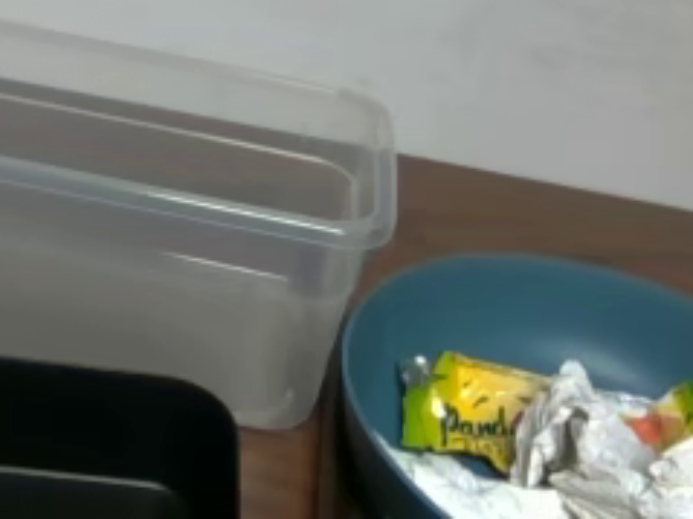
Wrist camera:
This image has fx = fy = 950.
### How far does the camera sit from the surface at column 479, row 294 (centimeters)? Leave out the unit.
42.2

### depth of the surface at column 375, row 36 relative to the surface at column 79, row 140, how much more
Give it in centimeters. Leave out the unit.
15.8

### Is the surface at column 27, row 268 nearer than 50 cm to the camera or not? (Y/N)
Y

### Which of the surface at column 578, row 108 and the surface at column 372, row 279 is at the greater distance from the camera?
surface at column 578, row 108

### Please tell me the depth of the surface at column 201, row 213 as seen from the camera. Give it in centimeters. Leave out the unit.
30.8

